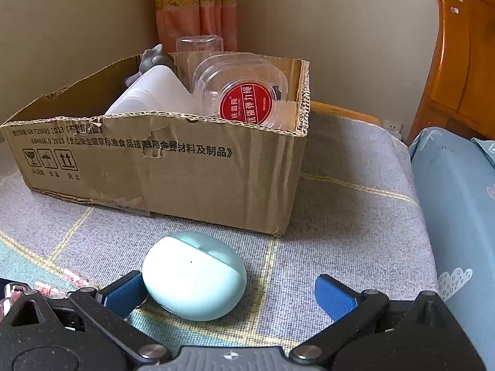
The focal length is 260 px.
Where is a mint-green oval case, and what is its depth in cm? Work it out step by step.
Position in the image: (195, 276)
Edges: (148, 251), (240, 300)
Size in the image = √((240 - 148)² + (300 - 251)²) = 104 px
Physical size ≈ 5.7 cm
Depth = focal length × physical size / size in the image = 260 × 5.7 / 104 = 14.2 cm
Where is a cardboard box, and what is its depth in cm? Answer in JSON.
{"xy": [155, 170], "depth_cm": 15.2}
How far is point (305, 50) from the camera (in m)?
0.812
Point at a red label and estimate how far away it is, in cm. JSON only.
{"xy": [240, 94], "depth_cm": 18.7}
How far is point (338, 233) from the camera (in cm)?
17.9
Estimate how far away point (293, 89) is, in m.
0.317
